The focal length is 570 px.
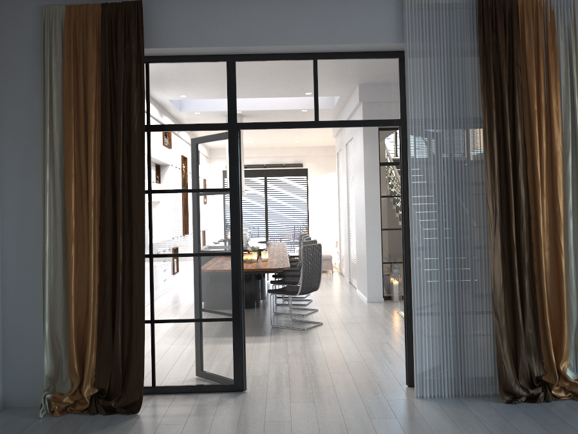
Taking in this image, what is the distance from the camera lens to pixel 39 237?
4339 millimetres

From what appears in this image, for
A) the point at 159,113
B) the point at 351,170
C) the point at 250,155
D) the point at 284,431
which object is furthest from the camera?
the point at 250,155

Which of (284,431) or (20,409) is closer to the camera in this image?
(284,431)

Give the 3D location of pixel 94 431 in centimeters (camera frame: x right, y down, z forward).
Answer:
(-129, 142, 383)

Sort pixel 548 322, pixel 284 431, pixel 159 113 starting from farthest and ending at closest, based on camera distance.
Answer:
pixel 159 113 > pixel 548 322 > pixel 284 431

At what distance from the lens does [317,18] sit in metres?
4.35

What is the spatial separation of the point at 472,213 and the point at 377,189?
4.46m

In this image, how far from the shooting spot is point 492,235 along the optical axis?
4198 mm

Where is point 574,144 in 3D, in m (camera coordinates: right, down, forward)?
(2.17, -0.55, 4.33)

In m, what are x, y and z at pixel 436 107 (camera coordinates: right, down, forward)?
(1.12, -0.83, 4.34)

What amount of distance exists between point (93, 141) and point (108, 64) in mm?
590

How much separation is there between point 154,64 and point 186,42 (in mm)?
386

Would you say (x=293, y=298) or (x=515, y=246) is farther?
(x=293, y=298)

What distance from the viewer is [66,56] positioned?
428 centimetres

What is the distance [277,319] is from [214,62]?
13.2 ft

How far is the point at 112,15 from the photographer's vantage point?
4255 mm

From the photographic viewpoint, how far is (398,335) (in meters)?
6.49

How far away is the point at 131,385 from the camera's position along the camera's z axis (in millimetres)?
4123

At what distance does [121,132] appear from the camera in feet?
13.8

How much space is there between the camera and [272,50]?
176 inches

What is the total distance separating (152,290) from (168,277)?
0.53ft

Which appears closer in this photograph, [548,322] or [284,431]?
[284,431]

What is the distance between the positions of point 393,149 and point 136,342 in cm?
589
